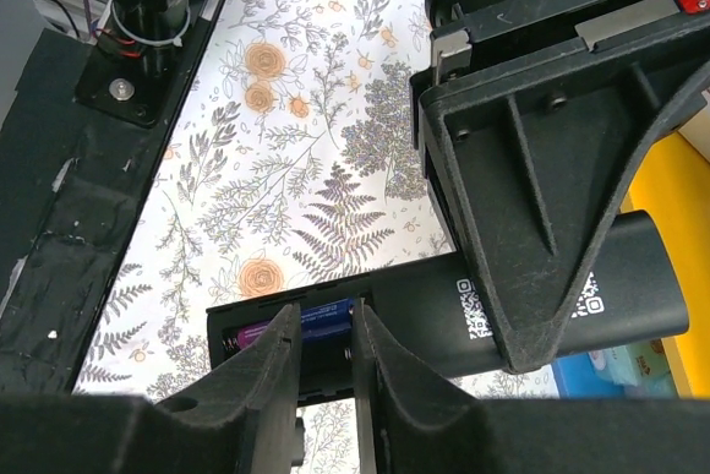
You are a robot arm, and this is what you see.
| the black bar-shaped plastic remote control at 637,281 depth estimate | 14.1 centimetres. |
| the black bar-shaped plastic remote control at 637,281 L-R distance from jaws | 9.2 centimetres to the right. |
